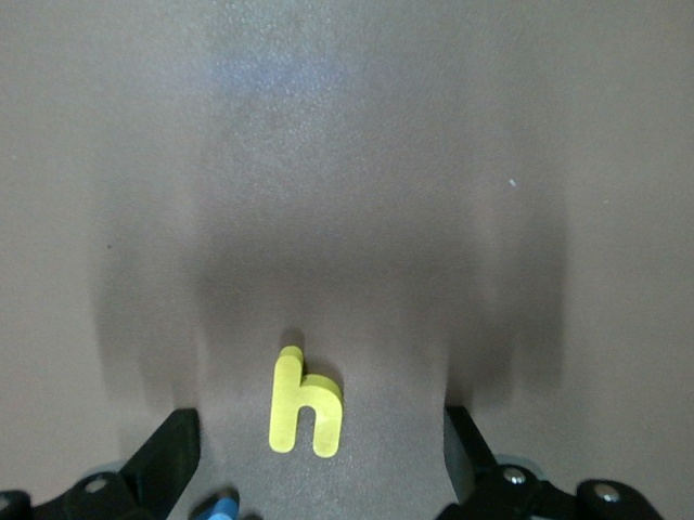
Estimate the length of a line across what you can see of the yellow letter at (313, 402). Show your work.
Real span ~ 2.2 cm
Edges: (273, 398), (342, 405)
Apparent span = sqrt((342 - 273)**2 + (405 - 398)**2) = 69 px
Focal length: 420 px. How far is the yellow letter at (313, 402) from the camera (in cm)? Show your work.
Distance from the camera = focal length * real span / apparent span = 420 * 2.2 / 69 = 13.4 cm
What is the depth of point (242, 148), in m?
0.13
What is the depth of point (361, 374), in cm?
14.1
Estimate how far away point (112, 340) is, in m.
0.14
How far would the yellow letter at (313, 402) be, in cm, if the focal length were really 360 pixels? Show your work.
Distance from the camera = focal length * real span / apparent span = 360 * 2.2 / 69 = 11.5 cm
